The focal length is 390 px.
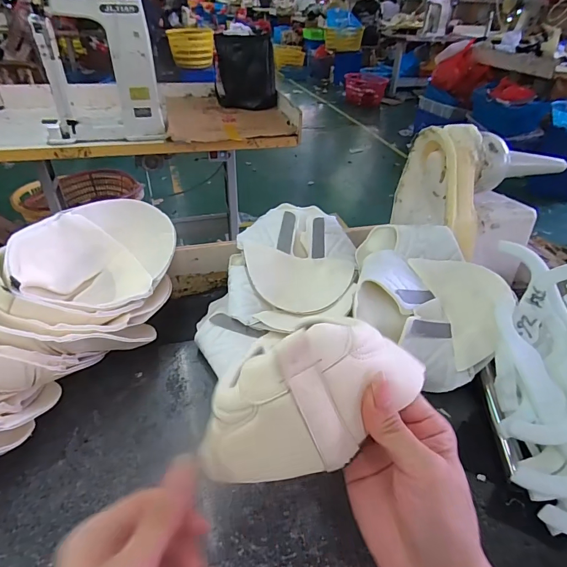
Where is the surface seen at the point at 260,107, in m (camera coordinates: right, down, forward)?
(-0.095, -0.729, 1.613)

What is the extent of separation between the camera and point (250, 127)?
143.4 centimetres

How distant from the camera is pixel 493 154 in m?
0.541

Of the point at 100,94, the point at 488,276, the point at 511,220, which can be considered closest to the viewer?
the point at 488,276

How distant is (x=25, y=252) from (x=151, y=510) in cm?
37.9

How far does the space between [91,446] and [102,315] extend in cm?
13.9

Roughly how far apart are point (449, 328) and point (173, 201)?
2.397 metres

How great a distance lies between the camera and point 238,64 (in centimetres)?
153.3

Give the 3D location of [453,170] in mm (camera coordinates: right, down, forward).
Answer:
(228, -152, 522)

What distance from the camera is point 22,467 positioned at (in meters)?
0.382

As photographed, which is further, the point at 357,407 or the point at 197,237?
the point at 197,237

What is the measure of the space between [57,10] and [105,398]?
1.209 meters

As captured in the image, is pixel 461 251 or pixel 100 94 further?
pixel 100 94

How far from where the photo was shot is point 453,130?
53.6 centimetres

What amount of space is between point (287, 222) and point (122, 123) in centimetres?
103.2

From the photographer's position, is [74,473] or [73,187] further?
[73,187]

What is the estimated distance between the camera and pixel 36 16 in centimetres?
110.3

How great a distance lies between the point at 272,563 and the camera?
1.081 feet

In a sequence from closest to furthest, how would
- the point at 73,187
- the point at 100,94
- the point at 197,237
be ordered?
the point at 100,94 < the point at 197,237 < the point at 73,187

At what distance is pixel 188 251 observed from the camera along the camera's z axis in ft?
1.985

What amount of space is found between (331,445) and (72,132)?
140.5 cm

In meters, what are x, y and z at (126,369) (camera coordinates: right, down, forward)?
(-0.196, 0.108, 0.485)

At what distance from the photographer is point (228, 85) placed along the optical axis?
5.298ft
